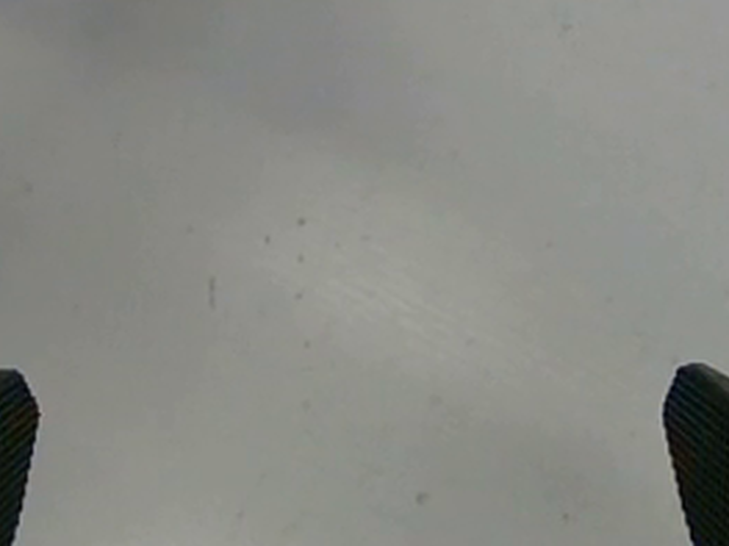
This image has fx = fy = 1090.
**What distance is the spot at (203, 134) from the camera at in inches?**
approx. 18.6 inches

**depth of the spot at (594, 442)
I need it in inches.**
approx. 14.9 inches

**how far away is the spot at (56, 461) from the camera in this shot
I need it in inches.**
approx. 17.1 inches

